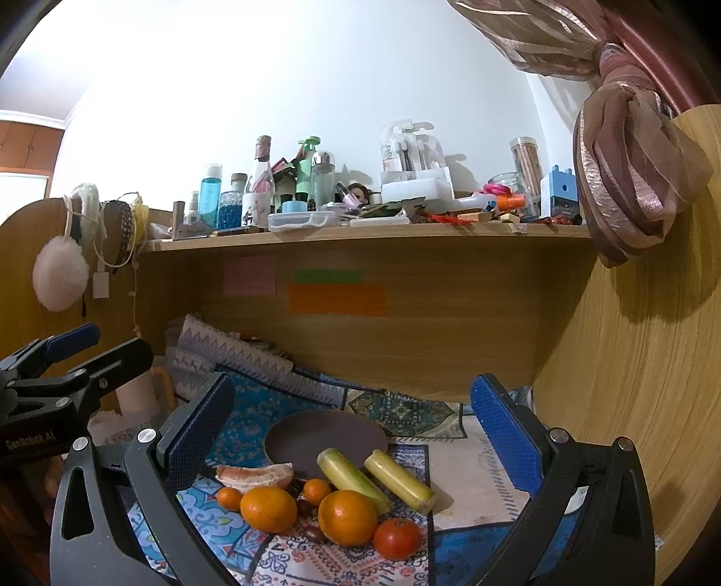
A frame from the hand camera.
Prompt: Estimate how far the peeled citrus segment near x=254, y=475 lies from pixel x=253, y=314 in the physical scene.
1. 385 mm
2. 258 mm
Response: 1

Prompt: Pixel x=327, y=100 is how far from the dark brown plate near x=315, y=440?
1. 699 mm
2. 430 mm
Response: 1

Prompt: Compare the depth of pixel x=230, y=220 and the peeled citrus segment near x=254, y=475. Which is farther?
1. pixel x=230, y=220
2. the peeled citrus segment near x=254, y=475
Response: 1

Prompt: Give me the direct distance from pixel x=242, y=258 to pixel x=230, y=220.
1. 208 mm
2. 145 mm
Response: 1

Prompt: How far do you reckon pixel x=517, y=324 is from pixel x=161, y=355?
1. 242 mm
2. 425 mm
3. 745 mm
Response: 3

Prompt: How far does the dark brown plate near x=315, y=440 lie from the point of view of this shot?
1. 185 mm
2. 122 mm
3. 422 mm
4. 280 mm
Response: 3

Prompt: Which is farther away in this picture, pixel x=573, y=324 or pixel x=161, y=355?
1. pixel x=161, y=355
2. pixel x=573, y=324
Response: 1

